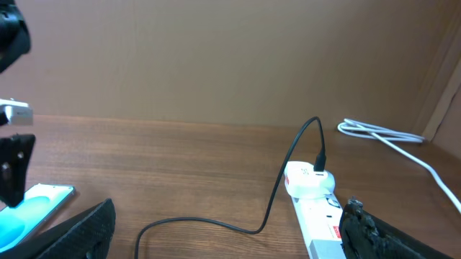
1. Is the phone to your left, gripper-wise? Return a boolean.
true
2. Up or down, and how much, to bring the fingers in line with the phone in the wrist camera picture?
16 cm down
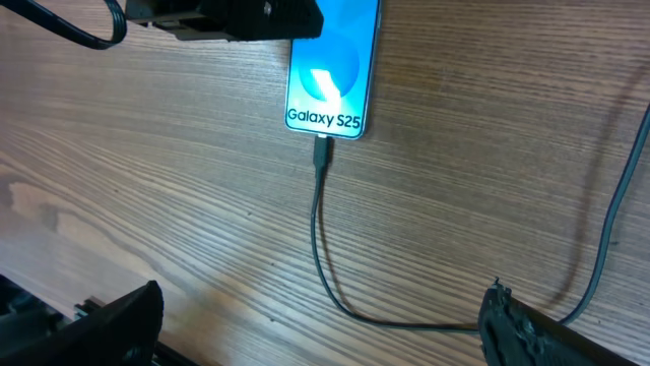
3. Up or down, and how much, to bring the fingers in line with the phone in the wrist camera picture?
5 cm up
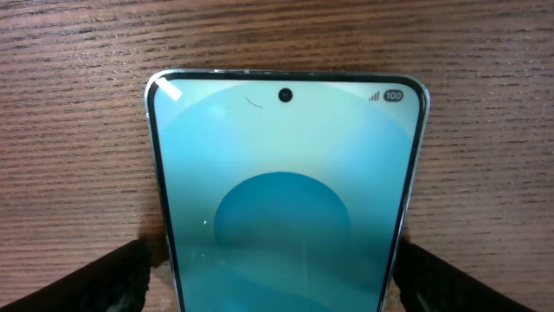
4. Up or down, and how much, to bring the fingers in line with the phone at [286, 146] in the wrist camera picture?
4 cm up
